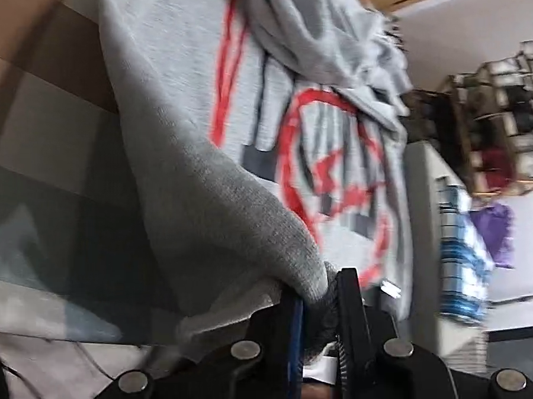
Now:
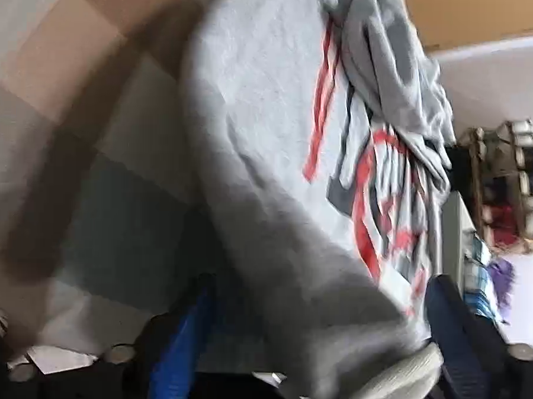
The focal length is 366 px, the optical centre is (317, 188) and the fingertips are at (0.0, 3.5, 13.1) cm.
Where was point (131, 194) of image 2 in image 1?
[28, 195]
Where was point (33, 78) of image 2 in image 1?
out of view
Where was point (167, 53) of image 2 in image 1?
[47, 65]
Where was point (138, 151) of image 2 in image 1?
[29, 158]
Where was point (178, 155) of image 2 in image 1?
[68, 155]
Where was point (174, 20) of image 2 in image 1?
[51, 34]
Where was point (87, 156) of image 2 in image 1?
out of view
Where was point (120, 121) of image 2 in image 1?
[8, 136]
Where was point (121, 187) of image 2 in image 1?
[18, 190]
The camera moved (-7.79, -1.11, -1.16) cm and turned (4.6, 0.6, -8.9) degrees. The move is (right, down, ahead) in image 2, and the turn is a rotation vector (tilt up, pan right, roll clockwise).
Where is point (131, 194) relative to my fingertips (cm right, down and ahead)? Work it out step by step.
Same point in image 1: (28, 195)
Lens distortion: too large to triangulate
Depth by eye ≈ 17.6 cm
Right of the camera ≈ -9.9 cm
Down from the camera ≈ 0.3 cm
From the fingertips = (right, down, depth) - fingertips = (-9.9, 0.3, 17.6) - (0.0, 3.5, 13.1) = (-9.9, -3.2, 4.5) cm
Between the fingers? no
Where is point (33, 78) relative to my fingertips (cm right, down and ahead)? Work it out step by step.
Same point in image 1: out of view, so can't triangulate
Depth by eye ≈ 13.1 cm
Right of the camera ≈ -13.8 cm
Down from the camera ≈ -5.4 cm
From the fingertips = (right, down, depth) - fingertips = (-13.8, -5.4, 13.1) - (0.0, 3.5, 13.1) = (-13.8, -8.9, 0.0) cm
Between the fingers? no
